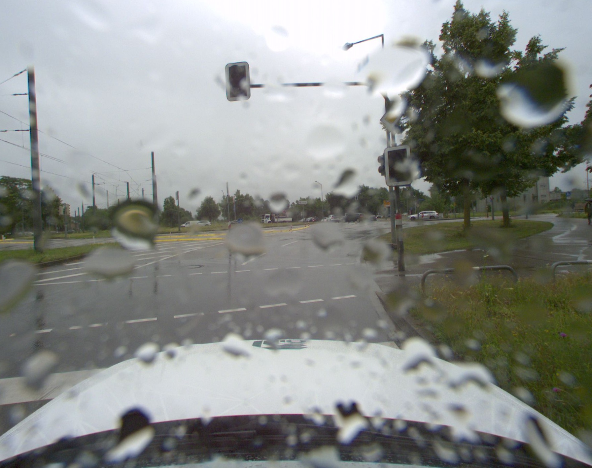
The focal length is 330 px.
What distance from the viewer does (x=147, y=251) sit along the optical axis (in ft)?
49.0

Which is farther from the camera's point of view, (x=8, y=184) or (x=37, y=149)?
(x=8, y=184)

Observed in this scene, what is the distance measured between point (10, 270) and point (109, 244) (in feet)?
27.4

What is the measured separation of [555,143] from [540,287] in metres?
21.6

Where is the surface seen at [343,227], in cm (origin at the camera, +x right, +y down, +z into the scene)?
(458, -75, 3305)

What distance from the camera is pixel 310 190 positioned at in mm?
45469

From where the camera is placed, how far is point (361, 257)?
11312 millimetres

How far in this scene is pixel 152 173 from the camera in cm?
3357

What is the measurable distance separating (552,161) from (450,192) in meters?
5.92

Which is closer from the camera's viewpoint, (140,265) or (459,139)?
(140,265)

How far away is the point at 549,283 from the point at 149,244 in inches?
698

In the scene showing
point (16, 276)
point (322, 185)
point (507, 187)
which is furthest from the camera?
point (322, 185)

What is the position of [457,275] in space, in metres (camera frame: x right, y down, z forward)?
(2.67, 0.67, 5.69)

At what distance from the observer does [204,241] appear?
20.3 m

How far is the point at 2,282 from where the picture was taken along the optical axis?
8502 millimetres

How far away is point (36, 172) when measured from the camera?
1367cm

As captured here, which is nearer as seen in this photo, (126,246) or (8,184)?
(126,246)

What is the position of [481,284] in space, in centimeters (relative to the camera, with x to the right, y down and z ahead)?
(271, 72, 507)

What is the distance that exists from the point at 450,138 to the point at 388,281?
1025 centimetres

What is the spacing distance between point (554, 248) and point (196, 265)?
1153 centimetres

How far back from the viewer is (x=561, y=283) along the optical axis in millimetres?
5026

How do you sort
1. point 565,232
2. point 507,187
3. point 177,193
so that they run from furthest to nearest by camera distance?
point 177,193 > point 507,187 > point 565,232

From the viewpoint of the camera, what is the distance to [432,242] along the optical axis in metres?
15.4
